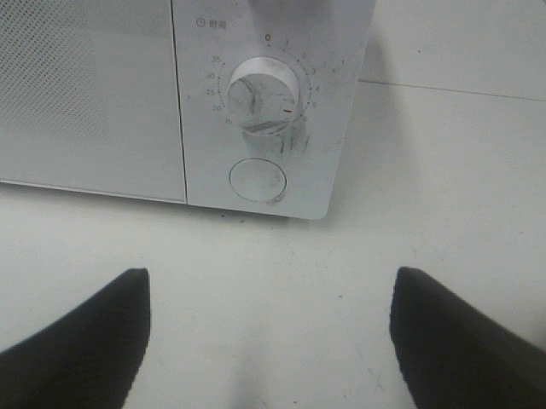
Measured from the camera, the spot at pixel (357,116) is 0.427 meters away.
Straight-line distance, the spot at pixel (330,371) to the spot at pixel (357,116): 0.269 meters.
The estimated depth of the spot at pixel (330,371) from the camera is 0.225 meters.
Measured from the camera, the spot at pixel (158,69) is 0.224 meters away.
